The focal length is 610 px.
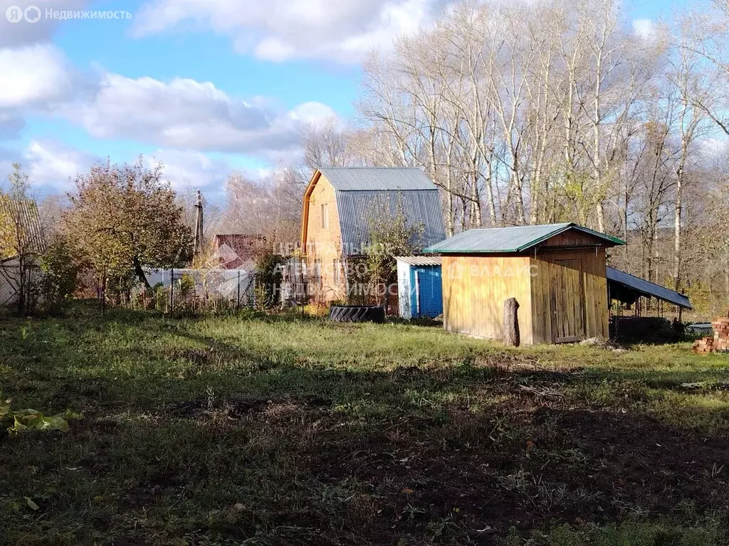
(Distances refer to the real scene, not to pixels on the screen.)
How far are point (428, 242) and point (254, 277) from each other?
767 cm

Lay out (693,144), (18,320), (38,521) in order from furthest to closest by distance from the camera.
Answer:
(693,144) > (18,320) > (38,521)

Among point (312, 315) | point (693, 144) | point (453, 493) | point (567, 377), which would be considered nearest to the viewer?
point (453, 493)

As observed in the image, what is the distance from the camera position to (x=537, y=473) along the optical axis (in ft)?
18.4

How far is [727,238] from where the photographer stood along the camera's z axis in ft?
76.7

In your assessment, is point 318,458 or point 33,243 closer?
point 318,458

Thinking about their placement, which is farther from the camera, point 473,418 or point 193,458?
point 473,418

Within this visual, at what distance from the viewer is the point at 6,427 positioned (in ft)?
21.3

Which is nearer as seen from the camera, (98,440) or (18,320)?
(98,440)

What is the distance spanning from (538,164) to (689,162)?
8897 millimetres

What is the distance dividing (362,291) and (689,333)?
11.5m

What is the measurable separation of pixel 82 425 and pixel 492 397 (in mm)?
5057

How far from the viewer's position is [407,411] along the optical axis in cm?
757

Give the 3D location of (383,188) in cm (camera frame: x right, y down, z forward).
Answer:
(84, -379, 2722)

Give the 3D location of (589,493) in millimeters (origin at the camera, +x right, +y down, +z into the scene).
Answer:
(1883, 1853, 5125)

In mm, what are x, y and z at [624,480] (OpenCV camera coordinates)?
(2316, 1854, 5441)

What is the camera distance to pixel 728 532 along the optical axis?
4.34m

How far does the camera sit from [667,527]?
4.34m

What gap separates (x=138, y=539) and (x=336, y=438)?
2675 mm

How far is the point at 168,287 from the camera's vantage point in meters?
21.2

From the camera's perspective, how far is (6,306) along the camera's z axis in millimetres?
17812

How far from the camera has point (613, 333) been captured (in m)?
16.4

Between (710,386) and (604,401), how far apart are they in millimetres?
2192
